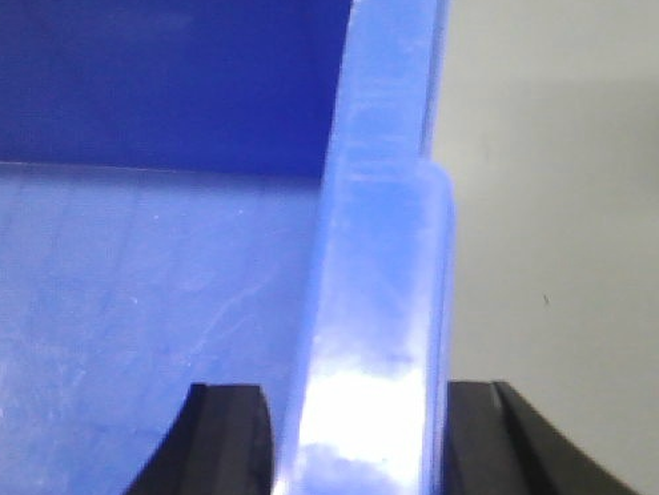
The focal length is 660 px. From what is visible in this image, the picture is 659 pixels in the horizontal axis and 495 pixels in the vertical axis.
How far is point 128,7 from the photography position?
229 millimetres

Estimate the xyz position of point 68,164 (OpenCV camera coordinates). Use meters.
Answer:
(-0.128, -0.041, 0.326)

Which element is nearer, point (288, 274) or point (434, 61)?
point (434, 61)

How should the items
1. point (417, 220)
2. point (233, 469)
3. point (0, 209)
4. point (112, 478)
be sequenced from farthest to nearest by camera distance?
point (0, 209)
point (112, 478)
point (417, 220)
point (233, 469)

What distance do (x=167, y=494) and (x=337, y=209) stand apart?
53mm

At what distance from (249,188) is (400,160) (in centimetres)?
20.4

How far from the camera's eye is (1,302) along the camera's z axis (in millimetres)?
303

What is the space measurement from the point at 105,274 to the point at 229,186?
0.069 metres

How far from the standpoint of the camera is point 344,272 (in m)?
0.107

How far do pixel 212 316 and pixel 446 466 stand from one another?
200 millimetres

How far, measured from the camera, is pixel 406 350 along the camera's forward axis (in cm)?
9.9

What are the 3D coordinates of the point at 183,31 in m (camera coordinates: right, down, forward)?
(-0.051, -0.076, 0.232)

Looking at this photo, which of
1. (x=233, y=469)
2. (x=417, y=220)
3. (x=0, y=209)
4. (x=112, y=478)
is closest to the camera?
(x=233, y=469)

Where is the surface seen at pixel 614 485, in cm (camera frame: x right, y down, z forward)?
(3.5, 2.9, 8.0)

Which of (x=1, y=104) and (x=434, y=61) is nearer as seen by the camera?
(x=434, y=61)

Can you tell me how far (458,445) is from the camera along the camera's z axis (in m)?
0.093

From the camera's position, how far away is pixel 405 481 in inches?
3.53

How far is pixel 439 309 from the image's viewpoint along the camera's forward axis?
103 millimetres

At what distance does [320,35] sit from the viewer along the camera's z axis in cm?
22.9

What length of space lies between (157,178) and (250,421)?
24.2 cm

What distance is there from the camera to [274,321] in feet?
0.917

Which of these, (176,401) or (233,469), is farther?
(176,401)
